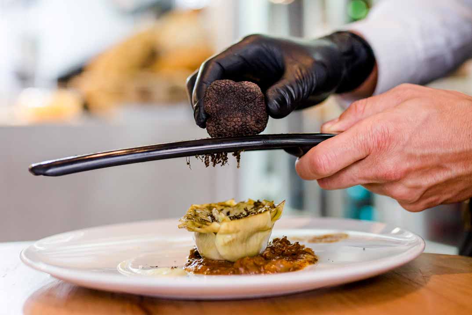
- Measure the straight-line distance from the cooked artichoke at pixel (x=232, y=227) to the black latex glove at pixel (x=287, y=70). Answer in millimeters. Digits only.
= 150
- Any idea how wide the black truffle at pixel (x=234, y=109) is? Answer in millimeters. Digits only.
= 46
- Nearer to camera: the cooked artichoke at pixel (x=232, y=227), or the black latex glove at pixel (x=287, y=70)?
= cooked artichoke
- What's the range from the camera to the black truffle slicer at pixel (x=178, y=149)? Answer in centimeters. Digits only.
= 44.6
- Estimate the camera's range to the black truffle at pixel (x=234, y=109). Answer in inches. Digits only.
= 19.4
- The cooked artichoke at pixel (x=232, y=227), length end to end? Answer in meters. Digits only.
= 0.069
